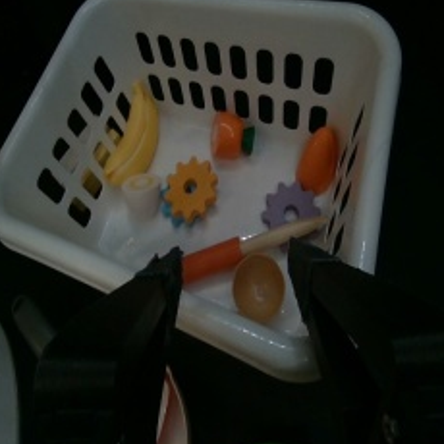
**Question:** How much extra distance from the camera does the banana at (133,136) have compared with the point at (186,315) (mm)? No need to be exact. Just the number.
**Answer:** 151

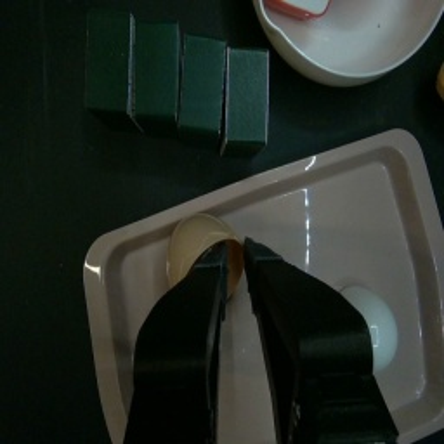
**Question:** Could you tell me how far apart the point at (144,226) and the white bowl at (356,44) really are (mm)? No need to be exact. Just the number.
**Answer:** 169

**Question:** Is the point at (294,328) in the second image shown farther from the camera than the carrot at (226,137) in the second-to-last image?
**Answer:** no

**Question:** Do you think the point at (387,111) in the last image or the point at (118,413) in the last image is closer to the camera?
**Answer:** point at (118,413) in the last image

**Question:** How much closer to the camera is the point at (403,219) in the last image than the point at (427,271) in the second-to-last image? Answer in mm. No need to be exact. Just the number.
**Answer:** 67

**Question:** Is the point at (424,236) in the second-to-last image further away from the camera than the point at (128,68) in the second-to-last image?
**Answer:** no

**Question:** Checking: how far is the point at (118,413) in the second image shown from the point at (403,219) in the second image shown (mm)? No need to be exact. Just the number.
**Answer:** 210

